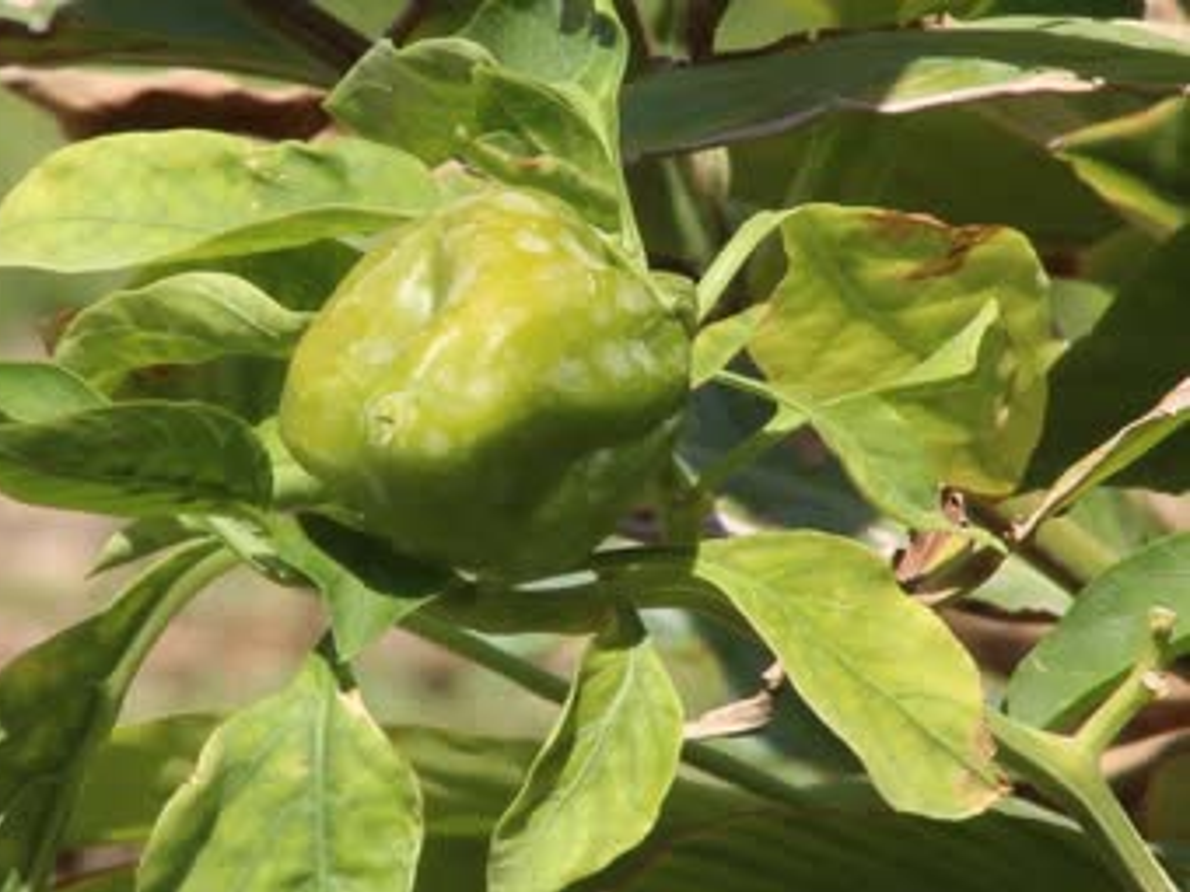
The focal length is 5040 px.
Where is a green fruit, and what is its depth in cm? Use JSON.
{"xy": [491, 386], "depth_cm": 83.3}
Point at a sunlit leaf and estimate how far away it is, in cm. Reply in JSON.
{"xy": [197, 201], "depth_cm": 88.3}
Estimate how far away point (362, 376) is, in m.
0.84
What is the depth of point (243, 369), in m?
0.89
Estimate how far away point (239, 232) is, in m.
0.87
